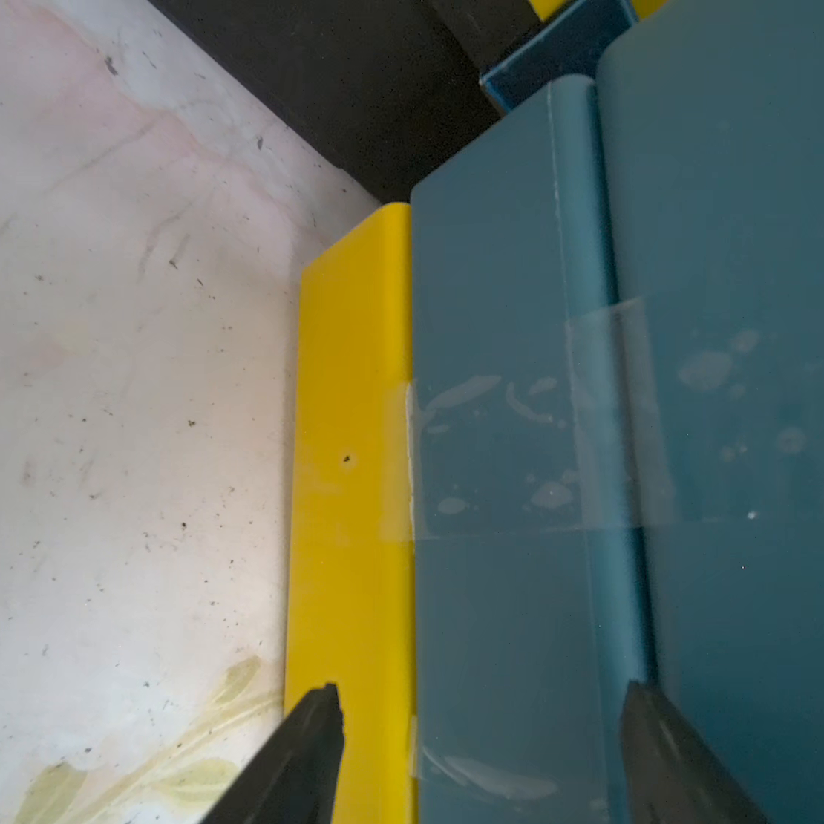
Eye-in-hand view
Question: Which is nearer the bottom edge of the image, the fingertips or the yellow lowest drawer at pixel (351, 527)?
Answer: The fingertips are closer to the bottom edge than the yellow lowest drawer at pixel (351, 527).

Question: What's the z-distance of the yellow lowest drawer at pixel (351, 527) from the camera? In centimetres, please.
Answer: The camera is 17.6 centimeters from the yellow lowest drawer at pixel (351, 527).

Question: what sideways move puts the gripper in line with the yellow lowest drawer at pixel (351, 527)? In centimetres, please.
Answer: Roughly 4.6 centimeters to the left for the yellow lowest drawer at pixel (351, 527).

